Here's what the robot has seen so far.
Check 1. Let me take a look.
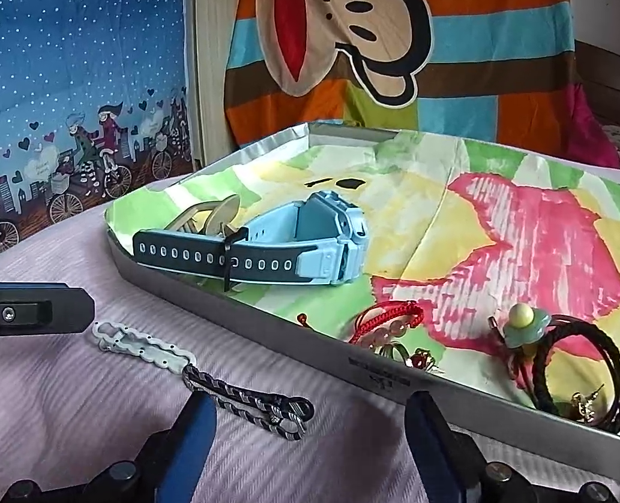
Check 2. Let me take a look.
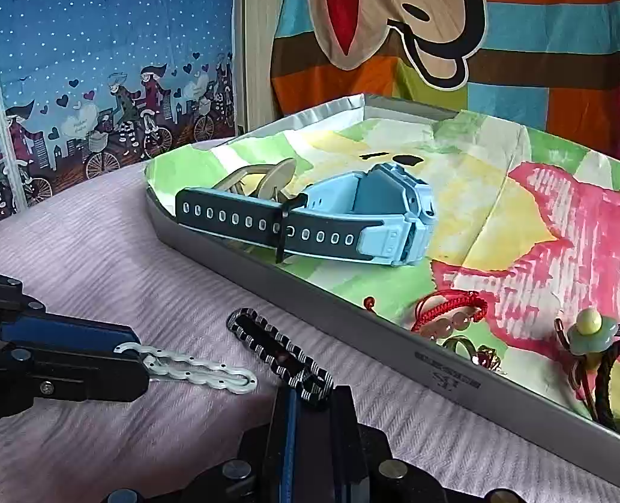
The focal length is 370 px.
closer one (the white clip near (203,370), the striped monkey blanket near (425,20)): the white clip
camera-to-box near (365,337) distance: 4.9 in
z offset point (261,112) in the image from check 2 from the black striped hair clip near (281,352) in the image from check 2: 46.2 in
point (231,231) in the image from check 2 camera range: 5.7 in
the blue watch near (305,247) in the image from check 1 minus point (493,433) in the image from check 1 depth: 2.1 in
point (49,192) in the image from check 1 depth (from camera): 27.8 in
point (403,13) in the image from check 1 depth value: 45.7 in
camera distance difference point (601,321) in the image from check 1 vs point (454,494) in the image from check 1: 3.8 in
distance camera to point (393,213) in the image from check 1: 10.3 in
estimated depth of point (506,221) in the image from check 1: 9.7 in
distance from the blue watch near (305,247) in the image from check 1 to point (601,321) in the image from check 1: 6.8 in
